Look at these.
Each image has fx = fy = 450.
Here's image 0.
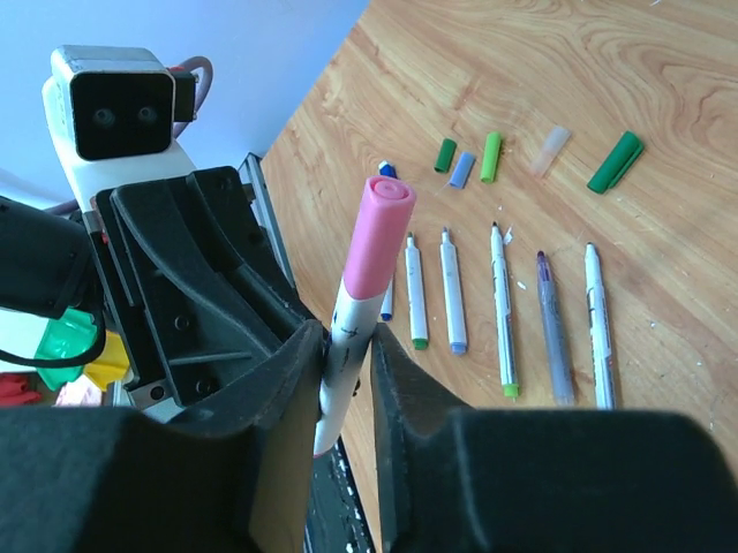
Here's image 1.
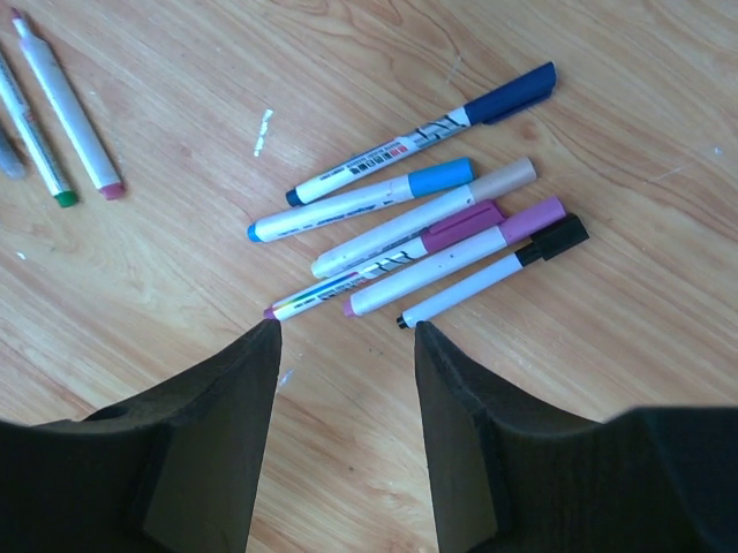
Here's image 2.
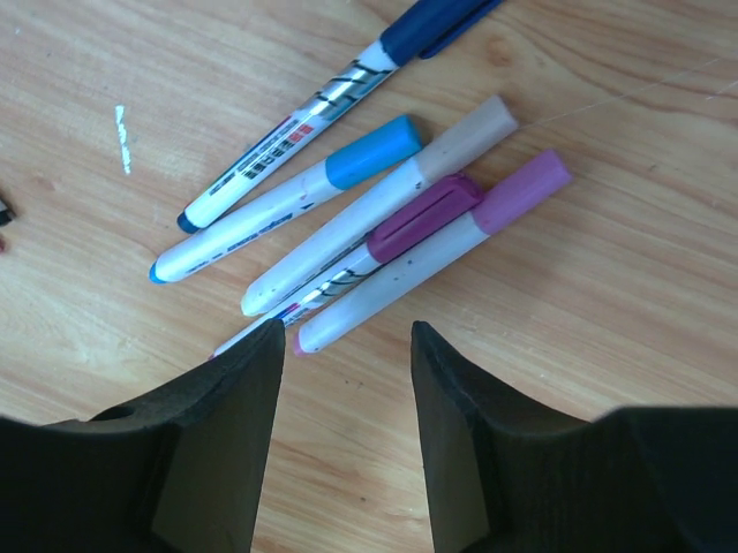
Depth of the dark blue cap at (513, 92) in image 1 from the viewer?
20.3 centimetres

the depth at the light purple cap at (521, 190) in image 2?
13.6 centimetres

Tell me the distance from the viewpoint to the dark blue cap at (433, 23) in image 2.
12.0 centimetres

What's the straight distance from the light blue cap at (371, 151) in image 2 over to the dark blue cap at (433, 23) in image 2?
3.9 centimetres

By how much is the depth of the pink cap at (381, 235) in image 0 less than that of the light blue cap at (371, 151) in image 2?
3.4 centimetres

